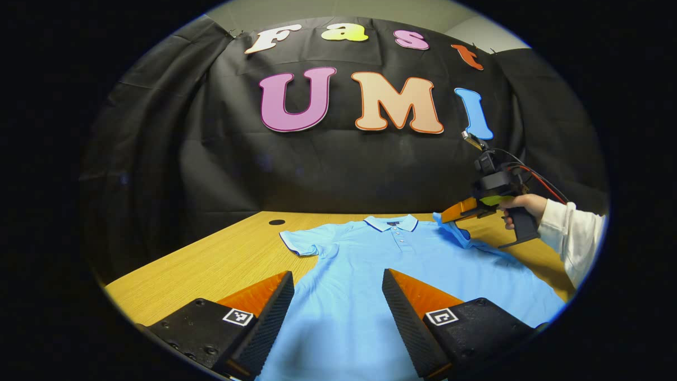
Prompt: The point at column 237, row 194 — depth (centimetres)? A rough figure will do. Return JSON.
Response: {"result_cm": 68}

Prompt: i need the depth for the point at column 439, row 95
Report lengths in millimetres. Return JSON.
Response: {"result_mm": 537}

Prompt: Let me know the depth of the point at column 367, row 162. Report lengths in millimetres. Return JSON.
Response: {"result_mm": 622}

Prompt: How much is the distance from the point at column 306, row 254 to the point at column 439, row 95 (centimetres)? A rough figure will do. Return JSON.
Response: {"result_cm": 77}

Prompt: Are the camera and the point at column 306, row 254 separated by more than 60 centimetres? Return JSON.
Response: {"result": false}

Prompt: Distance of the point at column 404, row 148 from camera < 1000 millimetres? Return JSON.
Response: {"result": true}

